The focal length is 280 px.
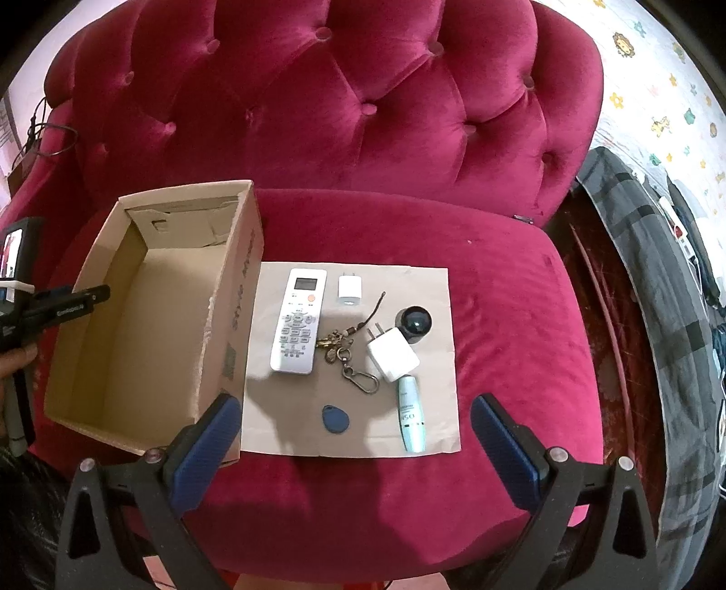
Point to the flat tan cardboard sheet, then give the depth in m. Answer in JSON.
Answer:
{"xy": [435, 291], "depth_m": 0.365}

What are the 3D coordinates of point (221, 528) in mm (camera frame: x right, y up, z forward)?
(-150, -237, 214)

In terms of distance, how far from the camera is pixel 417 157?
0.41 metres

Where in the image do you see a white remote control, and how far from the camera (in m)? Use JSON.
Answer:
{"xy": [300, 333], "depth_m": 0.306}

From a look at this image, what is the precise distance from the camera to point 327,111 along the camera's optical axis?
1.148 feet

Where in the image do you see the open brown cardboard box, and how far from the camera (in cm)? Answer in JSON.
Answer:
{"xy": [150, 326], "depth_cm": 30.3}

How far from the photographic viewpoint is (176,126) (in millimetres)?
336

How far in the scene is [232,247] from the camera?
0.24 metres

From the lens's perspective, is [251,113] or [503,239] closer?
[251,113]

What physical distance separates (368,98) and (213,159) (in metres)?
0.29

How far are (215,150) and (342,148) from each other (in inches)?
8.81

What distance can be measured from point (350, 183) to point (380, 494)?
0.47 metres

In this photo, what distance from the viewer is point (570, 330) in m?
0.38

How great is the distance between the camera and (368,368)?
1.054 ft

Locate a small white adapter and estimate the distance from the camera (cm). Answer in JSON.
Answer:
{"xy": [350, 291], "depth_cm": 33.2}

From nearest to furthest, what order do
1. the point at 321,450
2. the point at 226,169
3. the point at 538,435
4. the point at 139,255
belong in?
the point at 321,450
the point at 538,435
the point at 139,255
the point at 226,169

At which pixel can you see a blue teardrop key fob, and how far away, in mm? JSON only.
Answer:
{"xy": [335, 420], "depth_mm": 286}

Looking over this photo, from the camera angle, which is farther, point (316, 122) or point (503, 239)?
point (503, 239)

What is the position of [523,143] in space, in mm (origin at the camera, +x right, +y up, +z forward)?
(299, 307, 367)

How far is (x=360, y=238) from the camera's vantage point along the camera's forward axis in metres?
0.40

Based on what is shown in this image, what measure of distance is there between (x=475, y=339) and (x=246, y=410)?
299 millimetres

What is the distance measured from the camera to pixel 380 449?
11.02 inches

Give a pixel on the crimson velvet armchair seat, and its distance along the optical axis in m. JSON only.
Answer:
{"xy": [499, 281], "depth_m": 0.397}
